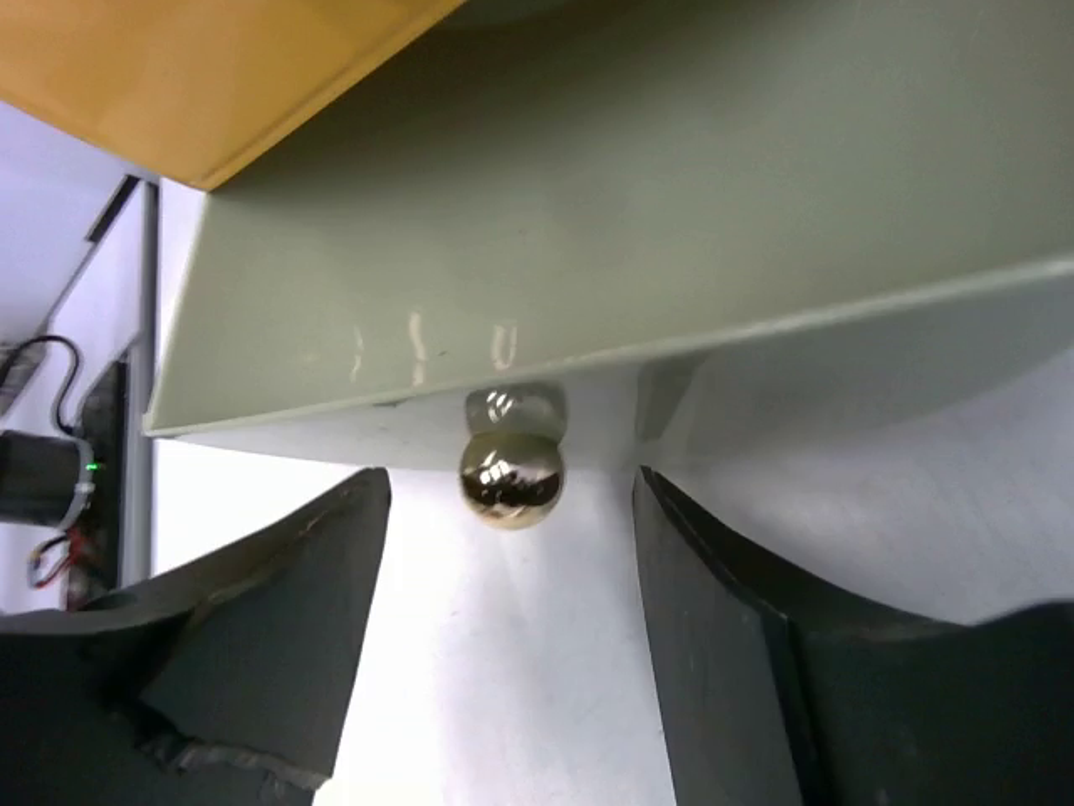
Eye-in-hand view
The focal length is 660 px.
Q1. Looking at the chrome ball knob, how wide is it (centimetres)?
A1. Close to 2.1 cm.

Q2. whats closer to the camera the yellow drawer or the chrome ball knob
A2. The chrome ball knob is closer to the camera.

